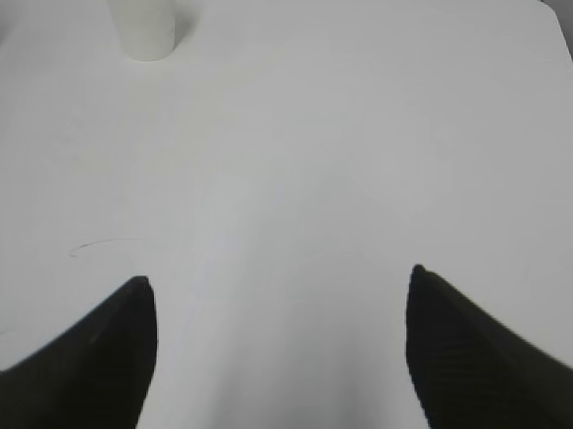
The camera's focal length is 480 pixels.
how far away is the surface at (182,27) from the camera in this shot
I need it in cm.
Depth: 52.5 cm.
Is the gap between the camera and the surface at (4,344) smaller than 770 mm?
yes
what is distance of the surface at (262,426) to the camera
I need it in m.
0.307 m, roughly.
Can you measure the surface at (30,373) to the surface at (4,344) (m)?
Roughly 0.285 m in a straight line.
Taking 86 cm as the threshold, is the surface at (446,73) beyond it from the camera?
no
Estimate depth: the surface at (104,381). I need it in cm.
Approximately 8.8 cm.
